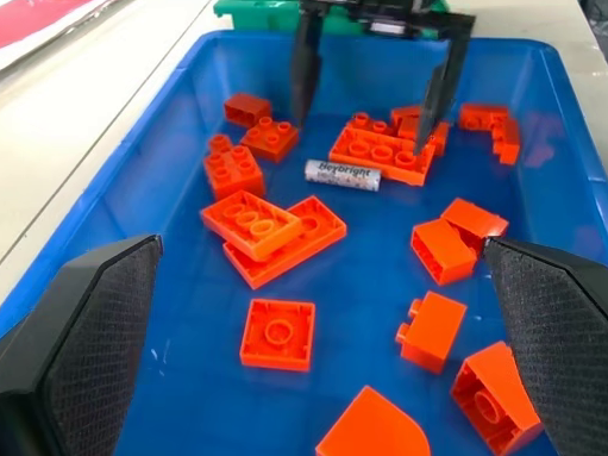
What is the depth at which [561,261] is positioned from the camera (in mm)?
79

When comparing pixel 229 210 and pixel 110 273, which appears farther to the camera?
pixel 229 210

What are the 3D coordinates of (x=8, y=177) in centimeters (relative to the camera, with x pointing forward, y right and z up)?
(31.5, -20.7, 3.5)

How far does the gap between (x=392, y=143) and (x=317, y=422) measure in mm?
172

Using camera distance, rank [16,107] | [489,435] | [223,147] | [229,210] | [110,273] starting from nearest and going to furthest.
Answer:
[110,273], [489,435], [229,210], [223,147], [16,107]

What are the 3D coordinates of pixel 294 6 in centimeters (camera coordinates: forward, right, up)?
(30.5, -0.6, 14.6)

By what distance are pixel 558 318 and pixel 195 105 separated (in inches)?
10.33

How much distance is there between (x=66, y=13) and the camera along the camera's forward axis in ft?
1.482

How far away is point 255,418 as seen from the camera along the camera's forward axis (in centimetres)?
19.2

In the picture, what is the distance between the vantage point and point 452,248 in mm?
230

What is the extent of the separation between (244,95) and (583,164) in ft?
0.717

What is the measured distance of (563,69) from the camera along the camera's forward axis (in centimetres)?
27.2

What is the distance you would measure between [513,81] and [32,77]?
0.409 meters

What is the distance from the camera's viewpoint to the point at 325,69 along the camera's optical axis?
31.4 centimetres

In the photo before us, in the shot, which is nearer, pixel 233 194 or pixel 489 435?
pixel 489 435

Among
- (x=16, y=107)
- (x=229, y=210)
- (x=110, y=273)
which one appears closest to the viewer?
(x=110, y=273)

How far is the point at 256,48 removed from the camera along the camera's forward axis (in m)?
0.315

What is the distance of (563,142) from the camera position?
23.2 cm

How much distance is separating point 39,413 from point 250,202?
20.8 centimetres

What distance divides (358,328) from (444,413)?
50mm

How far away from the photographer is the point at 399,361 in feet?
0.672

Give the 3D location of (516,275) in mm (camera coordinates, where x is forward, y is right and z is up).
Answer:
(89, 39, -9)

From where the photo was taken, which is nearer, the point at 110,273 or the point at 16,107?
the point at 110,273
